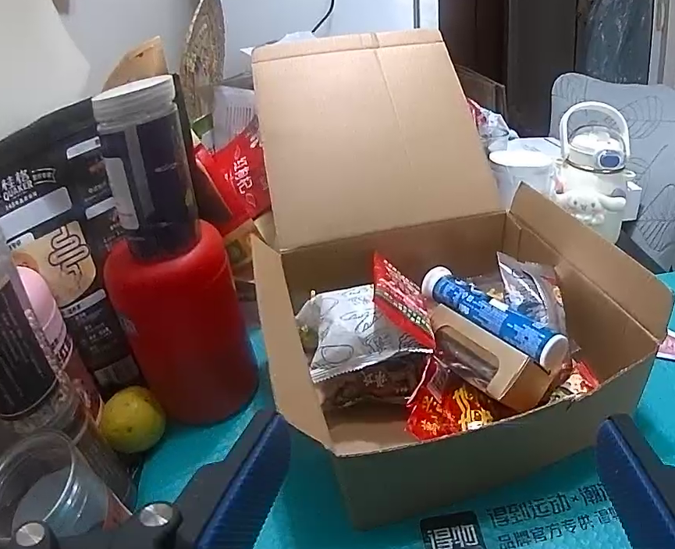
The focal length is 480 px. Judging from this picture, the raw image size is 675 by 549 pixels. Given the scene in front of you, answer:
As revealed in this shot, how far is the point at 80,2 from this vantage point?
53.7cm

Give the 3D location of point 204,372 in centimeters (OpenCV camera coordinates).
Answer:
(-10.6, 7.4, 36.0)

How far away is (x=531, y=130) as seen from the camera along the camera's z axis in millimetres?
3247

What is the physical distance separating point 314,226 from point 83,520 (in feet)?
1.016

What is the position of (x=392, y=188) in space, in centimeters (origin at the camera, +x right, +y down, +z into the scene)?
(5.1, -8.2, 45.1)

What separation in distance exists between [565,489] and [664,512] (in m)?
0.260

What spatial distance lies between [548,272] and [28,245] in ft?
1.454

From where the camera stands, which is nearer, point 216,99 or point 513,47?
point 216,99

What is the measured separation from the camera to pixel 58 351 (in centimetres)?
31.5

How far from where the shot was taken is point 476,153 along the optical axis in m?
0.470

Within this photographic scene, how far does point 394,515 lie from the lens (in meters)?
0.279

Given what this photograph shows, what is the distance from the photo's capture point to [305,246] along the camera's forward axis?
1.412 ft

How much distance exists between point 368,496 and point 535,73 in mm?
3546

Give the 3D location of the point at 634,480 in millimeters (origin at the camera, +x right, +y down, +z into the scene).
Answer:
(58, 42, 76)

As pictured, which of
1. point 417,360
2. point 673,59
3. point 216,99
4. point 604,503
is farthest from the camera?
point 673,59

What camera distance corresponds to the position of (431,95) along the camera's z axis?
487mm

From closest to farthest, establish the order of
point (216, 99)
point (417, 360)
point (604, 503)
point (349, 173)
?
point (604, 503) → point (417, 360) → point (349, 173) → point (216, 99)

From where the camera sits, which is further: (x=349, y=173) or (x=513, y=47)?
(x=513, y=47)

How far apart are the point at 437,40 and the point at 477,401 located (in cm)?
41.6

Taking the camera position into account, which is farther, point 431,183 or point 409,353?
point 431,183

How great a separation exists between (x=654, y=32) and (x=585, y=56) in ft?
1.355

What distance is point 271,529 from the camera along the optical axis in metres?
0.291

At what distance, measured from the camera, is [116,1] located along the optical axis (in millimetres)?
639
